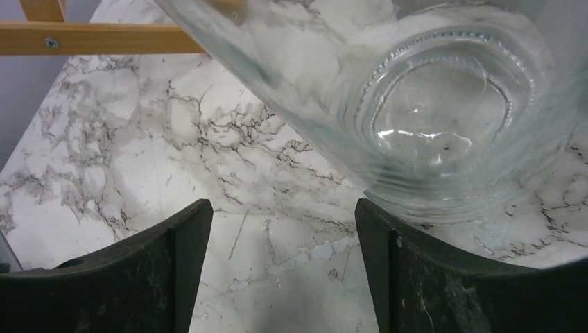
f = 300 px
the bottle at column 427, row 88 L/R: Right
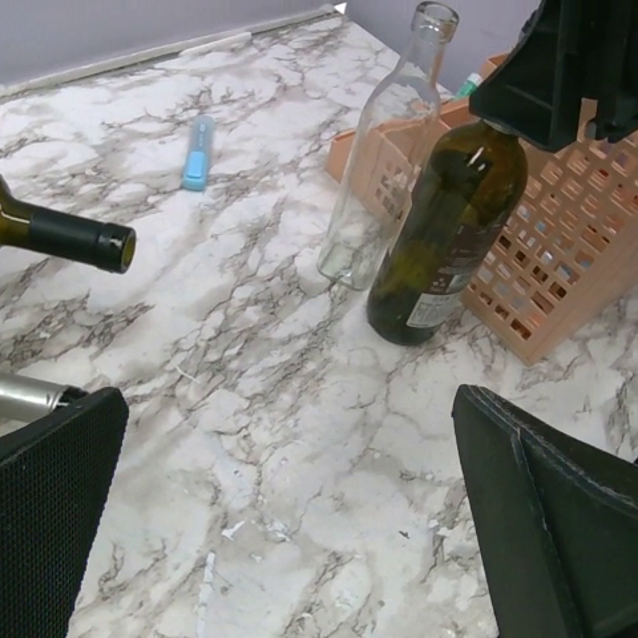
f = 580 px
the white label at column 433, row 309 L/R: Right
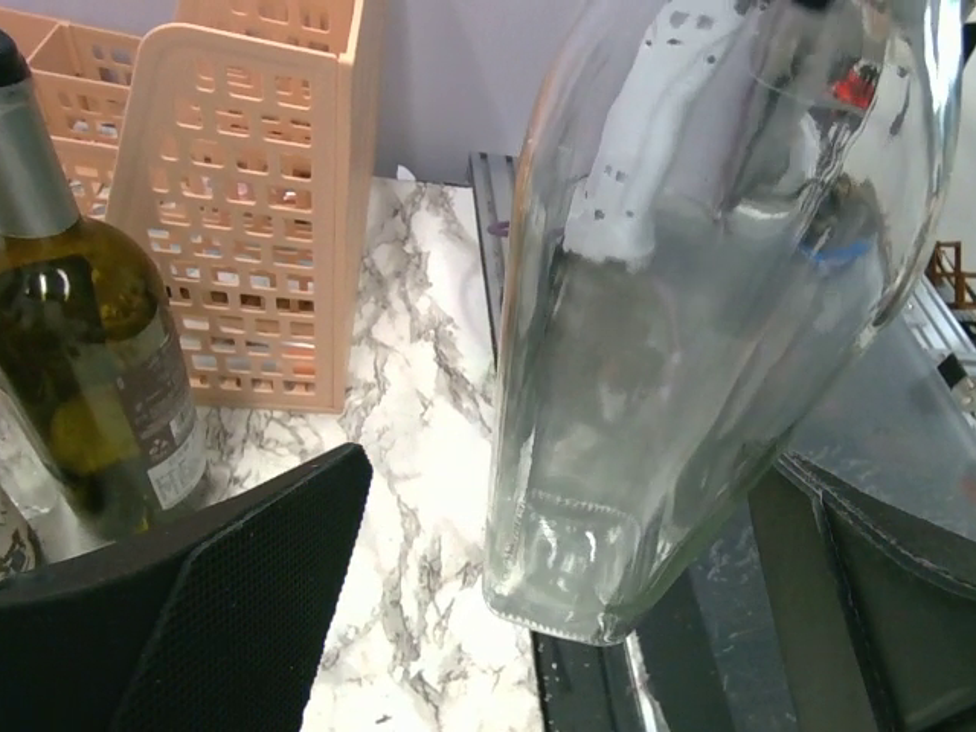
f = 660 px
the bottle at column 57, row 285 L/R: Left
